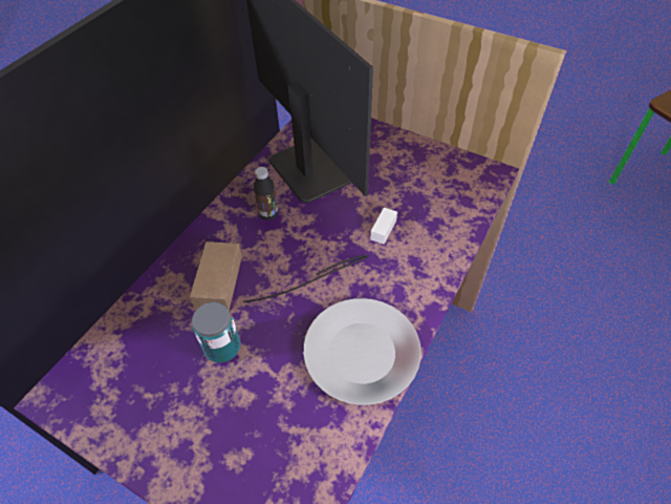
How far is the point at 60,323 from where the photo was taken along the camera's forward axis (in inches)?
53.73

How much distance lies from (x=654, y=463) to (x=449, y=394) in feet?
2.290

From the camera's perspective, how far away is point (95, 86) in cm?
117.7

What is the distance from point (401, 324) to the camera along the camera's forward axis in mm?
1193

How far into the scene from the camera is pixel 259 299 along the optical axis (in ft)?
4.122

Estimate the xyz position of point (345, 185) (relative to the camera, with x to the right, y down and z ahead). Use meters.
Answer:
(0.028, -0.186, 1.480)

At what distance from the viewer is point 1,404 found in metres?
1.297

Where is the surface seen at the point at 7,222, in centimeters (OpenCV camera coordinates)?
(-69.0, -6.3, 111.5)

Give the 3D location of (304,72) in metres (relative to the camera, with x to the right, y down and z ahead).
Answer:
(-0.073, -0.424, 1.256)

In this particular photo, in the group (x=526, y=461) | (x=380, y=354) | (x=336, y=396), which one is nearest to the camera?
(x=336, y=396)

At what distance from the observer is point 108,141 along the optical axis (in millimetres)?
1270

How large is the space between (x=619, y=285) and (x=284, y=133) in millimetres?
1541

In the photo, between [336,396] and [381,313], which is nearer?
[336,396]

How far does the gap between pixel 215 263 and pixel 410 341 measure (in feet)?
1.615

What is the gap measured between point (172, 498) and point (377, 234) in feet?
2.421

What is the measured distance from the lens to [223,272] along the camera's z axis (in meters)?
1.245

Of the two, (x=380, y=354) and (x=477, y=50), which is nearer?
(x=380, y=354)

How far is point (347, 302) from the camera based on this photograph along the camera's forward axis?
1225mm

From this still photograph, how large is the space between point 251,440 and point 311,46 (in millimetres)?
840

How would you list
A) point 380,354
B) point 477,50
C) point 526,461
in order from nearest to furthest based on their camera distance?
point 380,354, point 477,50, point 526,461

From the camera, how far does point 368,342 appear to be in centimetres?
118.2

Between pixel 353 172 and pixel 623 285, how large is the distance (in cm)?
152.7
